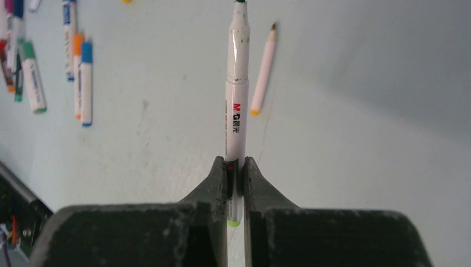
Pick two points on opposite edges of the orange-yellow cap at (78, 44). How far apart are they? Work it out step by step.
True size ≈ 3.0 cm
Edges: (78, 34), (78, 55)
Size in pixels = 55 - 34 = 21 px
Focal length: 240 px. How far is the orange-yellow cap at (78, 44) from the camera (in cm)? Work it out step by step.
Distance = focal length × true size / size in pixels = 240 × 3.0 / 21 = 34.3 cm
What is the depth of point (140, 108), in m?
0.313
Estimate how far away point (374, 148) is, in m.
0.201
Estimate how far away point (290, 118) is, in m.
0.229
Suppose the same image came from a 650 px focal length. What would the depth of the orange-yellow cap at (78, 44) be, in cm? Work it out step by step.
Distance = focal length × true size / size in pixels = 650 × 3.0 / 21 = 92.9 cm
